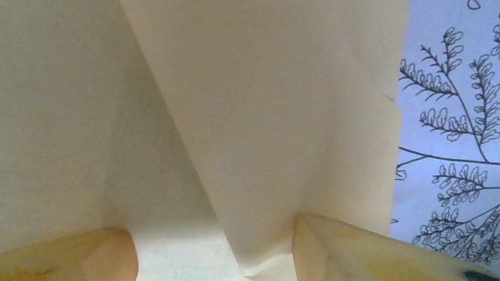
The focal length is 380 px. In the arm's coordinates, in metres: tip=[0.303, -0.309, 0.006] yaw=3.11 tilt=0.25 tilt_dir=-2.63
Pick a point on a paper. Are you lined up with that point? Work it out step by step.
Paper: pixel (216, 275)
Going straight down, the gripper lands at: (204, 235)
Error right in the image ≈ 0.003 m
Error up in the image ≈ -0.014 m
Image right, in the arm's axes = (cos(yaw), sin(yaw)) = (cos(3.11), sin(3.11)) = (-1.000, 0.032)
Image up, in the arm's axes = (-sin(yaw), cos(yaw)) = (-0.032, -1.000)
Move = error right × image right + error up × image up = 0.003 × (-1.000, 0.032) + (-0.014) × (-0.032, -1.000) = (-0.003, 0.014) m
Goal = tip + move = (0.303, -0.309) + (-0.003, 0.014) = (0.300, -0.295) m
Length of the move = √((-0.003)² + 0.014²) = 0.014 m
Lined up (within 0.02 m)? 0.014 < 0.02, so yes
